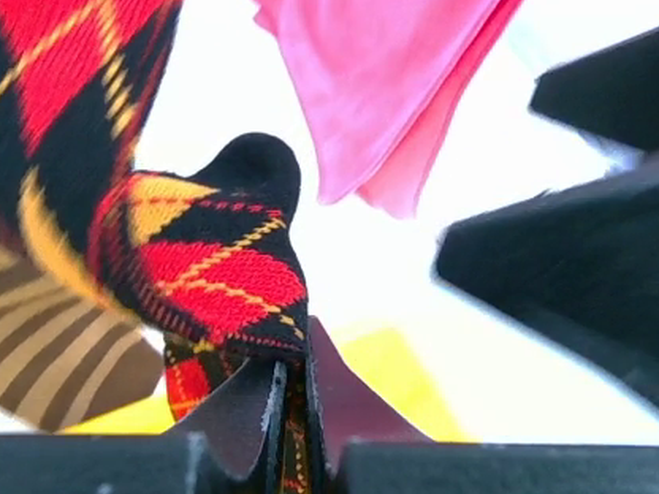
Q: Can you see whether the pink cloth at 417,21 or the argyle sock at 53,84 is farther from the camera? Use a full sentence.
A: When the pink cloth at 417,21 and the argyle sock at 53,84 are compared by camera distance, the farther is the pink cloth.
